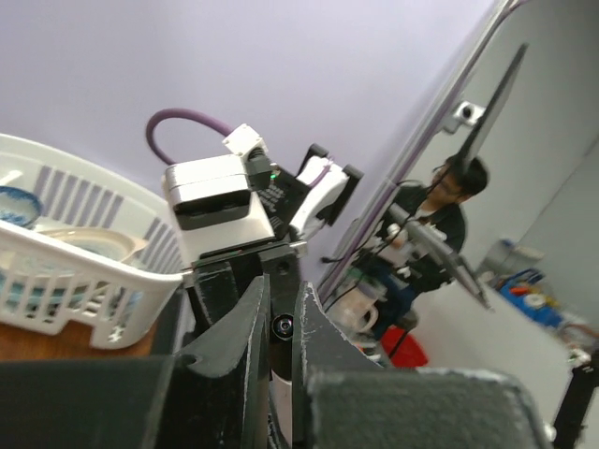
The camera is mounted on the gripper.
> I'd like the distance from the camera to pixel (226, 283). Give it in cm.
20.4 cm
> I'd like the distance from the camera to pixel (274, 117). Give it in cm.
72.2 cm
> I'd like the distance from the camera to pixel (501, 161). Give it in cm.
232.4 cm
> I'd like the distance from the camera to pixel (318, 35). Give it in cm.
67.1 cm
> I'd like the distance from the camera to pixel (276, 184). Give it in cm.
28.9 cm
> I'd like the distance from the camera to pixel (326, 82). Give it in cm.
70.8 cm
